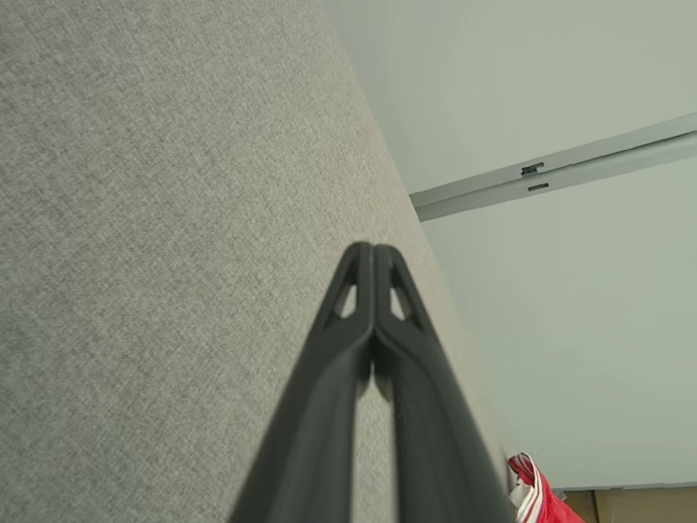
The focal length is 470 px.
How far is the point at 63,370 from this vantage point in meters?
0.143

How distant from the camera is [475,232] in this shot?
850mm

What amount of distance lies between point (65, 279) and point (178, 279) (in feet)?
0.140

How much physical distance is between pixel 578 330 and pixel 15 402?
99.0 centimetres

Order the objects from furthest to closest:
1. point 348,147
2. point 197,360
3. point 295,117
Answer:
point 348,147, point 295,117, point 197,360

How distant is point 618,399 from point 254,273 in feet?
3.605

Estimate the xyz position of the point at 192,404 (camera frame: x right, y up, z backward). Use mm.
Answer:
(-58, -54, -181)

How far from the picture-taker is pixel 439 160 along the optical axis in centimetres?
77.1

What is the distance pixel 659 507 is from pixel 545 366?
0.544 meters

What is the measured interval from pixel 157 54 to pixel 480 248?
75.5 centimetres

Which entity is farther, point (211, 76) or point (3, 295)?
point (211, 76)

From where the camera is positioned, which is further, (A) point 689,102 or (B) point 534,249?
(B) point 534,249

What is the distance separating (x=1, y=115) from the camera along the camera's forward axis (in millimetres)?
136

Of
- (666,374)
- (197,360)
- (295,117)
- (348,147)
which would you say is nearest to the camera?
(197,360)

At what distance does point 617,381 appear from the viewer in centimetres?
101.9

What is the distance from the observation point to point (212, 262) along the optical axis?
0.200 meters

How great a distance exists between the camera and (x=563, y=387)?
1.074 m

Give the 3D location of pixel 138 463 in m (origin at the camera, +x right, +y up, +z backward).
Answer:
(-0.069, -0.067, -0.160)

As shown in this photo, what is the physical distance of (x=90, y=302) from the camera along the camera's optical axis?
0.500 feet

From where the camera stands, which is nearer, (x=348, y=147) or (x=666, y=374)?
(x=348, y=147)

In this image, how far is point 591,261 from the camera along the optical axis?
83.5cm

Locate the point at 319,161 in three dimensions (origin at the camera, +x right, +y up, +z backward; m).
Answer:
(-0.018, 0.063, -0.300)

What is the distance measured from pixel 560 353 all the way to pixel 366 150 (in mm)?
807
